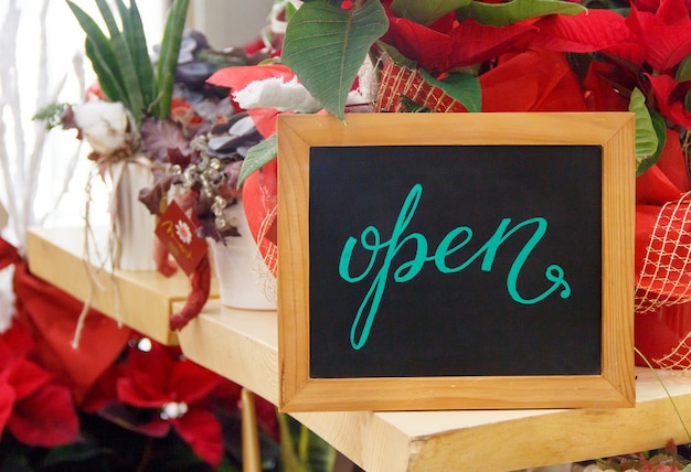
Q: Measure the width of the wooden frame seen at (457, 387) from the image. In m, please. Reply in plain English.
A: I'd say 0.246 metres.
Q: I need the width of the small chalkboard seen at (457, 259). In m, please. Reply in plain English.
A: The small chalkboard seen at (457, 259): about 0.242 metres.
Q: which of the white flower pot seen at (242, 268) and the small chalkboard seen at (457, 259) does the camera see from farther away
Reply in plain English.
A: The white flower pot lies farther out.
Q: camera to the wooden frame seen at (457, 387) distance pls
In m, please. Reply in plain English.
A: Around 0.828 metres.
